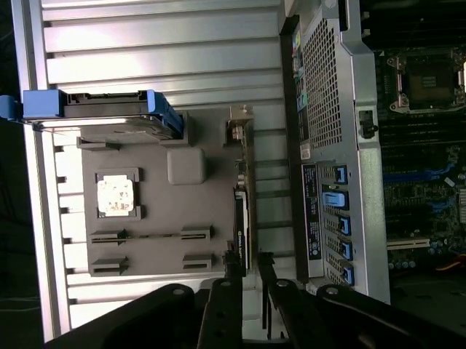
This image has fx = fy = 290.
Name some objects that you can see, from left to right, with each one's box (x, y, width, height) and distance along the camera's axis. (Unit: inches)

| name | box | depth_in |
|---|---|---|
| computer processor | [97, 175, 37, 42] | 13.6 |
| silver computer case | [301, 0, 89, 302] | 8.6 |
| computer motherboard | [361, 0, 105, 273] | 13.8 |
| computer processor | [385, 49, 81, 65] | 13.8 |

